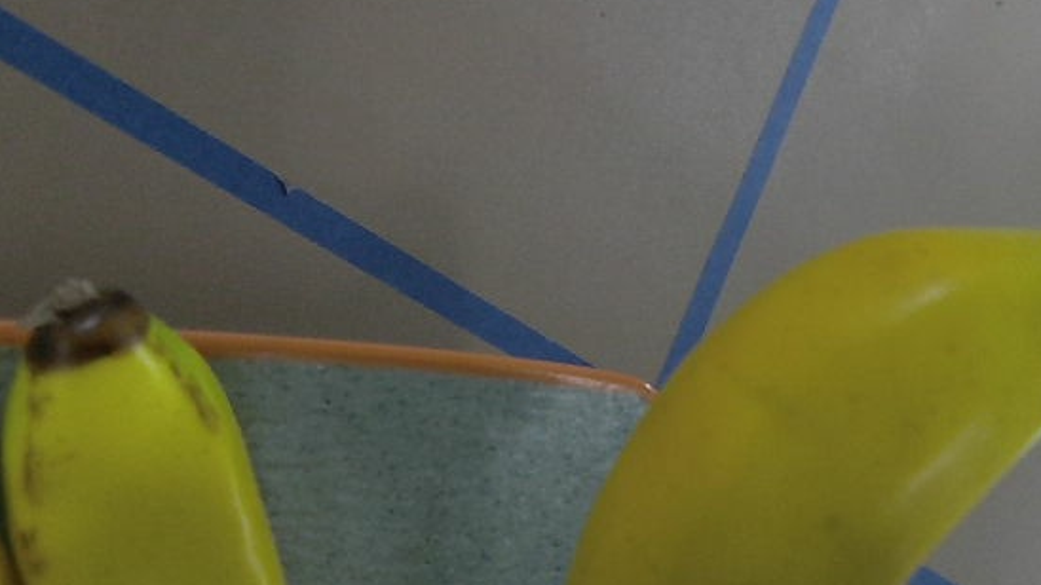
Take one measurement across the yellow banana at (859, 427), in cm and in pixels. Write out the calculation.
Actual size: about 4.7 cm
Edges: (745, 306), (952, 526)
Size in the image = sqrt((952 - 745)^2 + (526 - 306)^2) = 302 px
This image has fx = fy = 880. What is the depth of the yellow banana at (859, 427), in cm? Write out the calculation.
Depth = focal length * actual size / size in the image = 880 * 4.7 / 302 = 13.7 cm
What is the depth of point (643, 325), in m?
0.284
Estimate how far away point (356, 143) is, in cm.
23.6
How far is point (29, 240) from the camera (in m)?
0.194
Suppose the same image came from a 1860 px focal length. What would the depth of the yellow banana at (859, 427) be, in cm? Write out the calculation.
Depth = focal length * actual size / size in the image = 1860 * 4.7 / 302 = 28.9 cm
